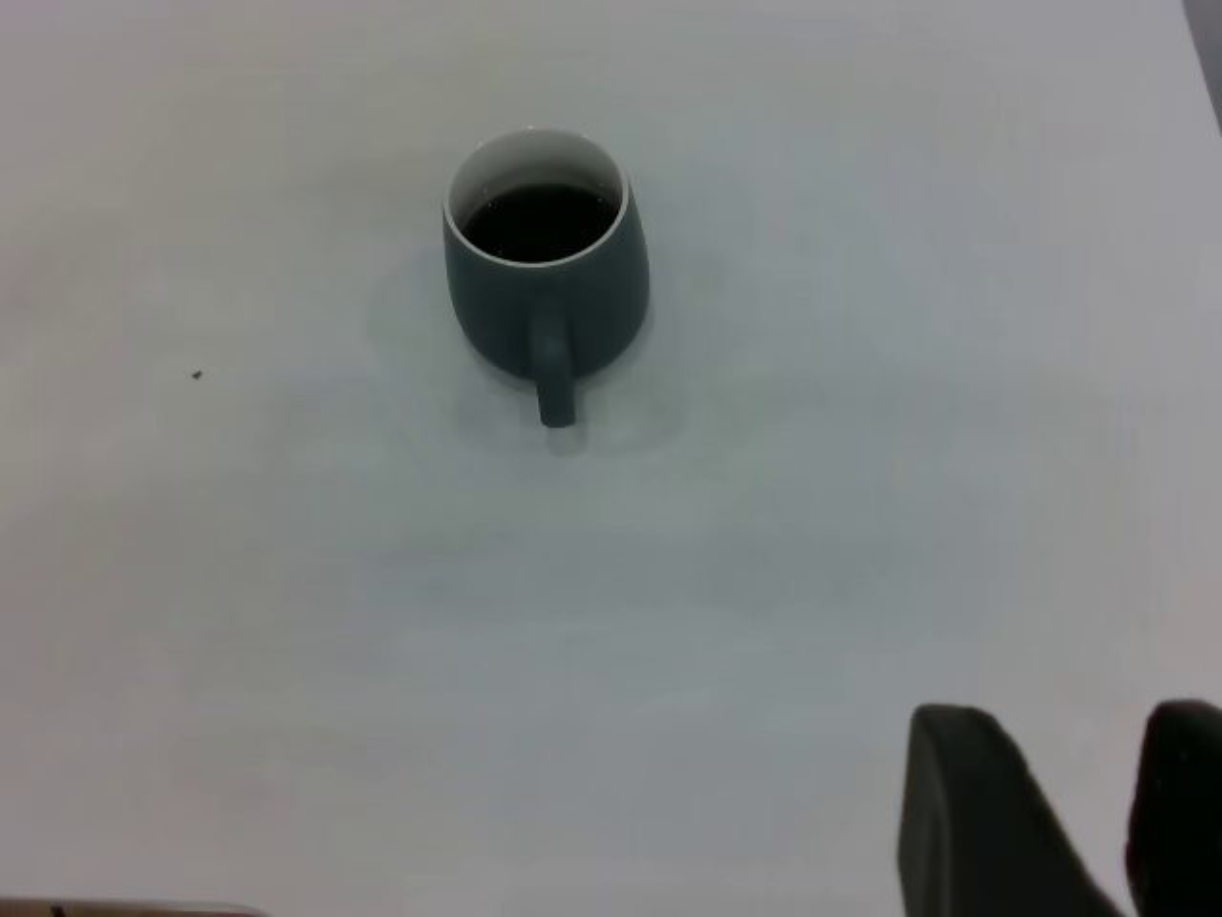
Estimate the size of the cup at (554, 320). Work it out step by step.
True size ≈ 13.9 cm
Edges: (527, 128), (570, 425)
Size in pixels = sqrt((570 - 527)^2 + (425 - 128)^2) = 300 px
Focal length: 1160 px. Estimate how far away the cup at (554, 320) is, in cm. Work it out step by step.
Depth = focal length * true size / size in pixels = 1160 * 13.9 / 300 = 53.7 cm
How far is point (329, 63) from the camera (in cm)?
65.9
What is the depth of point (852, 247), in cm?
58.7
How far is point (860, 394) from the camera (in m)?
0.545
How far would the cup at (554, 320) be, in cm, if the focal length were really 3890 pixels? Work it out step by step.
Depth = focal length * true size / size in pixels = 3890 * 13.9 / 300 = 180.2 cm
